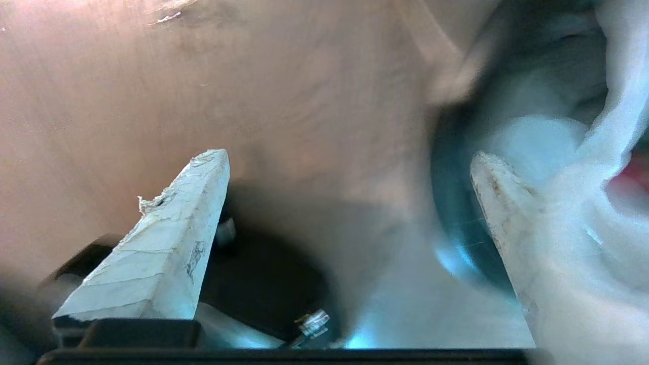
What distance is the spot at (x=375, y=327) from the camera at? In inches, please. 32.7
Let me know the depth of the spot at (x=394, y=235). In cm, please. 62.3
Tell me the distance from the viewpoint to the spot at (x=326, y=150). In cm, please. 53.5
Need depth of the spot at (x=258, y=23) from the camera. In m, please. 0.437
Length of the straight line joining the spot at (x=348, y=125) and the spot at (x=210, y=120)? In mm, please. 231
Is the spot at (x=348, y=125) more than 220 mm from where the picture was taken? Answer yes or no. Yes.
